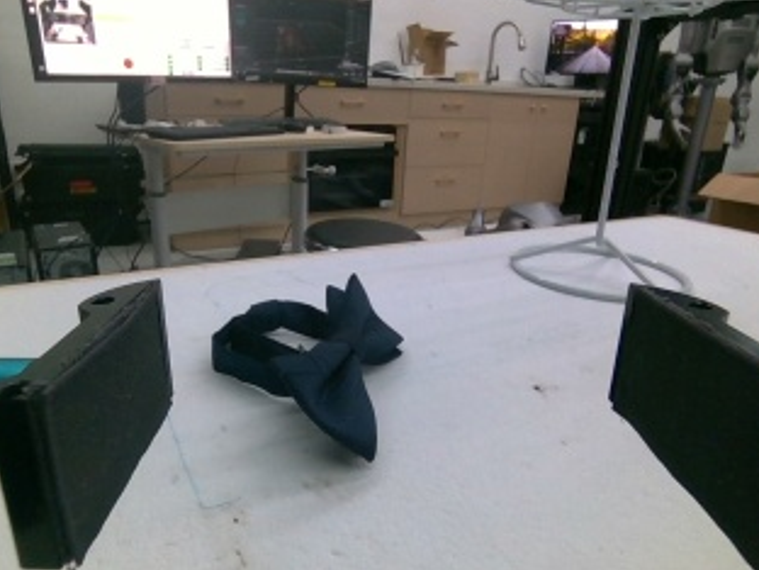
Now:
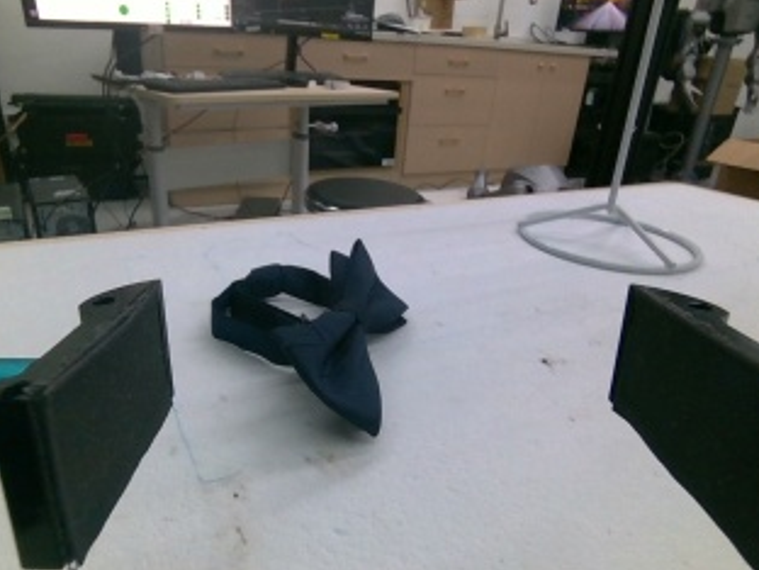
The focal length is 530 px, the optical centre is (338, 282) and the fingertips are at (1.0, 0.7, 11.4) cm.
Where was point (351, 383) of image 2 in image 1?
[347, 410]
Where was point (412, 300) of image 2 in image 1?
[407, 333]
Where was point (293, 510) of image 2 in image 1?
[291, 533]
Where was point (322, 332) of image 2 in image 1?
[318, 361]
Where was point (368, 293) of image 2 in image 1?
[363, 324]
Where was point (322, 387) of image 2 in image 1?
[319, 413]
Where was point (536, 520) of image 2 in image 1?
[529, 539]
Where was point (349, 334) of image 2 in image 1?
[344, 364]
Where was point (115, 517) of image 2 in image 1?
[118, 543]
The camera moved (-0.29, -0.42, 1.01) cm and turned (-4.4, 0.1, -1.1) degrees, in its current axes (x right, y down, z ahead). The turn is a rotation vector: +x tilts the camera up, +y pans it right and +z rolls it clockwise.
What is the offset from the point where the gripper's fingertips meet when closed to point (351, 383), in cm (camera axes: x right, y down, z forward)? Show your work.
Same point in image 1: (347, 410)
Lens distortion: small
Without the rotation = (347, 410) rotated by (4.4, -0.1, 1.1) degrees = (344, 368)
Parallax in y = 368 - 383 = -15 px
Pixels from centre = 368 - 282 = 86 px
Depth = (focal length * move down - pixels from centre * move ahead) / parallax = (530 * (-0.42) - 86 * 1.01) / (-15) = (-222.6 - 86.86) / (-15) = -309.46 / (-15) = 20.6 cm
Right of the camera = (x - centre x) * depth / focal length = (351 - 338) * 20.6 / 530 = 0.5 cm
Down from the camera = (y - centre y) * depth / focal length = (383 - 282) * 20.6 / 530 = 3.9 cm
From the fingertips = (right, down, depth) - fingertips = (0.5, 3.9, 20.6) - (1.0, 0.7, 11.4) = (-0.5, 3.2, 9.2) cm
Between the fingers? no
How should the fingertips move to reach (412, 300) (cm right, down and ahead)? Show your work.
Same point in image 1: (407, 333)
Lens distortion: small
Without the rotation = (407, 333) rotated by (4.4, -0.1, 1.1) degrees = (405, 293)
Parallax in x = 405 - 412 = -7 px, too small to triangulate
Depth ~ 31.4 cm
Right of the camera = (x - centre x) * depth / focal length = (412 - 338) * 31.4 / 530 = 4.4 cm
Down from the camera = (y - centre y) * depth / focal length = (300 - 282) * 31.4 / 530 = 1.1 cm
From the fingertips = (right, down, depth) - fingertips = (4.4, 1.1, 31.4) - (1.0, 0.7, 11.4) = (3.4, 0.4, 20.0) cm
Between the fingers? no
